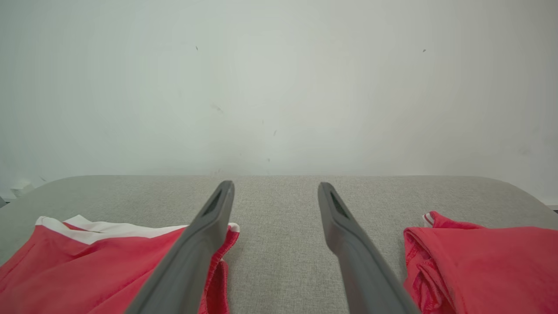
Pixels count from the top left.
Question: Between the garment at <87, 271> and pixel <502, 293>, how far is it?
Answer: 38.1 centimetres

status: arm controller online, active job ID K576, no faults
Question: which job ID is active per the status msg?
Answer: K576

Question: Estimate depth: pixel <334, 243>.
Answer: Somewhere near 8.3 centimetres.

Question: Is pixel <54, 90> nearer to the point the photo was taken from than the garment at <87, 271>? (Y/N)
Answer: N

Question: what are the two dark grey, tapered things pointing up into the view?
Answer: gripper fingers

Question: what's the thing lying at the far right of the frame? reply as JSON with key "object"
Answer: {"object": "folded red cloth"}

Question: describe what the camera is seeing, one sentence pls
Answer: Two gripper fingers reach over a grey surface with a red and white cloth on the left and a folded red cloth on the right, in front of a plain pale wall.

